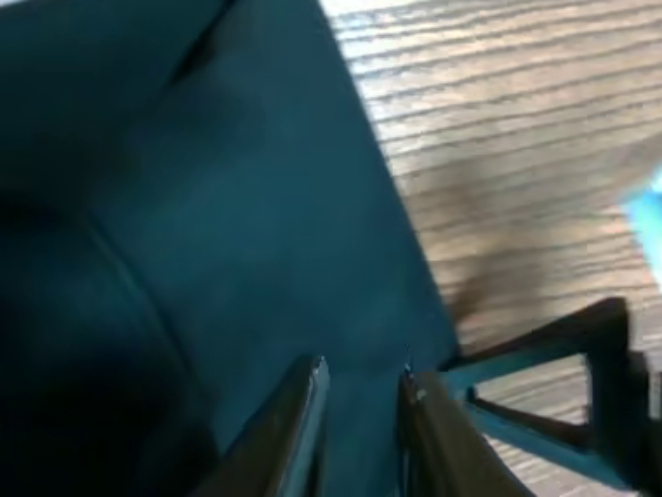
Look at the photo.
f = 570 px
- How far is the dark fabric near (70, 169) from me, looking through this camera in centimetres?
- 16.3 cm
- need to line the fingers up with the dark fabric near (70, 169), which way, left or right?
- Left
